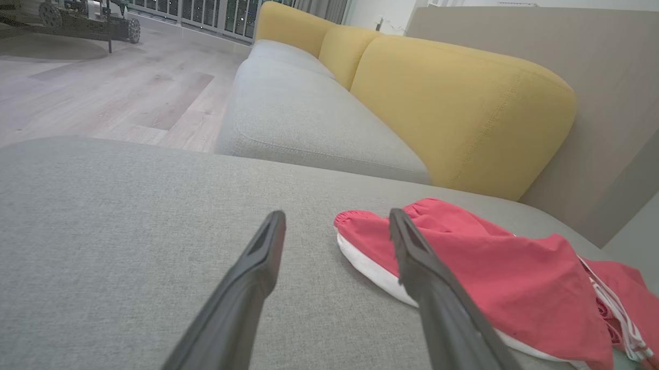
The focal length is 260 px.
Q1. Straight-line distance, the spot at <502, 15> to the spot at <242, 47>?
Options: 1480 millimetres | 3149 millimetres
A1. 3149 millimetres

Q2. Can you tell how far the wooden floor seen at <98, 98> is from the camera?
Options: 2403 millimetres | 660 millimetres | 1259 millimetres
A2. 1259 millimetres

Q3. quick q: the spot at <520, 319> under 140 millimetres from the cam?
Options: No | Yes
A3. No

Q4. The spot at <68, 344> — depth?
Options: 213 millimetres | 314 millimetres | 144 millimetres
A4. 144 millimetres

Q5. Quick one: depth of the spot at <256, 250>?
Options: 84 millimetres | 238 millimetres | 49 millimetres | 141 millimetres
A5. 84 millimetres

